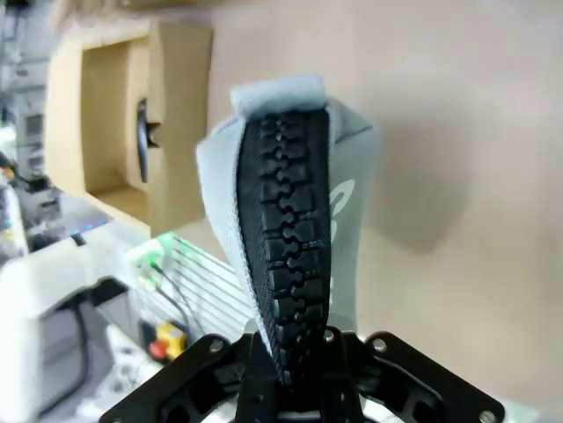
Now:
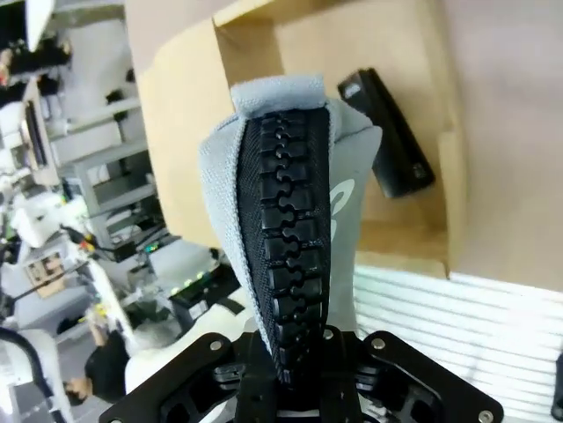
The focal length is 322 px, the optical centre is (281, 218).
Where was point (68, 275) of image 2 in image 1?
out of view
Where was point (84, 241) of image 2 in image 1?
[7, 167]
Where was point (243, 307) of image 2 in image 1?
[86, 242]
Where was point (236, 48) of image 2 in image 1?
[92, 62]
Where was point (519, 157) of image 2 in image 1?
hidden
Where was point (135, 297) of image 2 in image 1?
[40, 229]
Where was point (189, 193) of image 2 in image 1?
[57, 149]
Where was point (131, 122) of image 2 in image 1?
hidden
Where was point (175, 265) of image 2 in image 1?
[81, 208]
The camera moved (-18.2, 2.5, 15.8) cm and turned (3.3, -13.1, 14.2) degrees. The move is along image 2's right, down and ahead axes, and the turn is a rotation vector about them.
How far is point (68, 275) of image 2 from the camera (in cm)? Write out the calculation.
Match in image 1: out of view, so can't triangulate
Depth ≈ 225.5 cm
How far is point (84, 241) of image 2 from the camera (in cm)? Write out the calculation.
Match in image 1: (7, 167)
Lens distortion: too large to triangulate
Depth ≈ 173.6 cm
